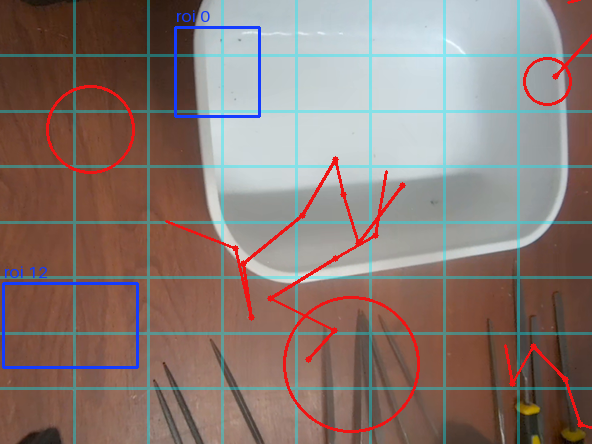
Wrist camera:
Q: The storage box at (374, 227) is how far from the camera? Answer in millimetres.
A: 296 mm.
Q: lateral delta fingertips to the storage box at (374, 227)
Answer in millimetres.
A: Right: 87 mm.
